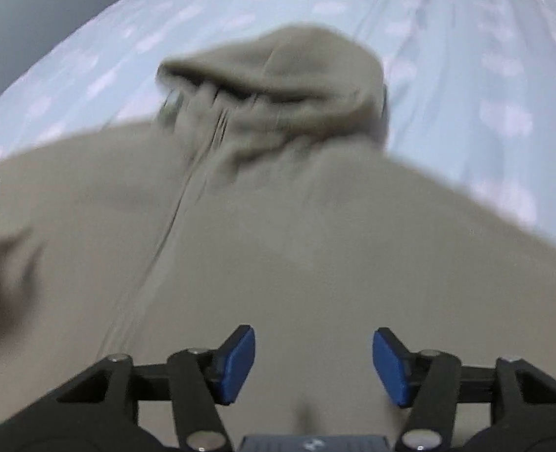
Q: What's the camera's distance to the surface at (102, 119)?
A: around 538 millimeters
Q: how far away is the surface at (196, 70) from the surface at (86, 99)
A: around 306 millimeters
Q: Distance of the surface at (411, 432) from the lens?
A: around 59 millimeters
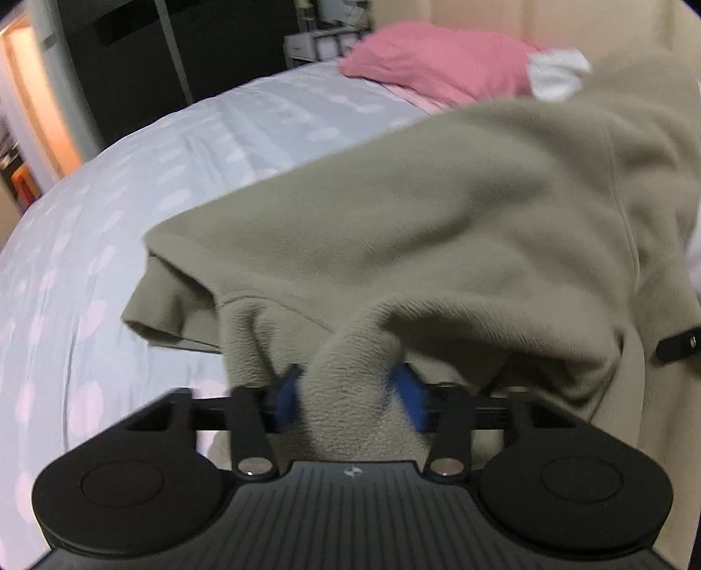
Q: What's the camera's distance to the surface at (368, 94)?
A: around 863 millimeters
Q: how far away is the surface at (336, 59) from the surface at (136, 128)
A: around 1619 millimeters
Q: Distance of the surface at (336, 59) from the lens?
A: around 1392 millimeters
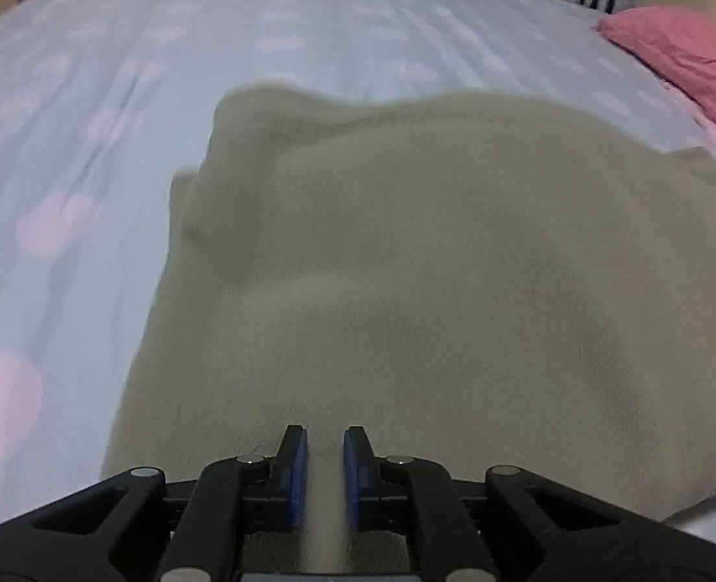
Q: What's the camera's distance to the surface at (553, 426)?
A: around 167 millimeters
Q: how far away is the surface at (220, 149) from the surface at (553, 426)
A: around 221 millimeters
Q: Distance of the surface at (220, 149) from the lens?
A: around 259 millimeters
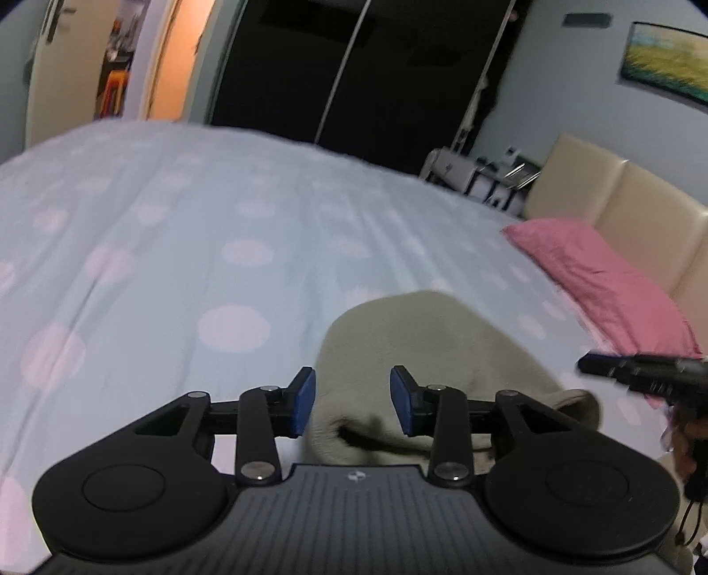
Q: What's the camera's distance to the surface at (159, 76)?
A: around 2498 millimeters
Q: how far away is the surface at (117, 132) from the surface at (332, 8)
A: around 1764 millimeters
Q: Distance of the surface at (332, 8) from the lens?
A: around 1588 millimeters
